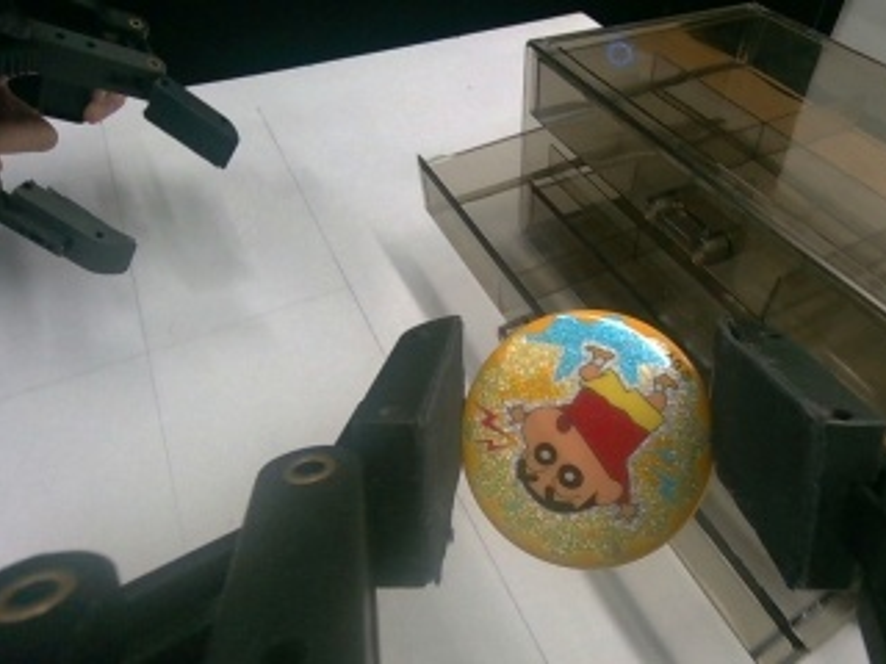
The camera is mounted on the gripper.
Is the width of the round cartoon badge at column 588, row 455 above 1.5 cm?

Yes.

Range to the round cartoon badge at column 588, row 455?

8.4 cm.

